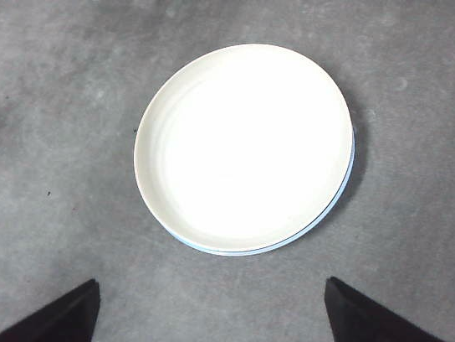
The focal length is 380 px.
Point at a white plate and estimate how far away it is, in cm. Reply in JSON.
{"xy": [245, 144], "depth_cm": 37.5}
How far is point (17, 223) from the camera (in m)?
0.429
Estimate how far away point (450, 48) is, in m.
0.354
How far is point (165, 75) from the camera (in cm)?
44.4
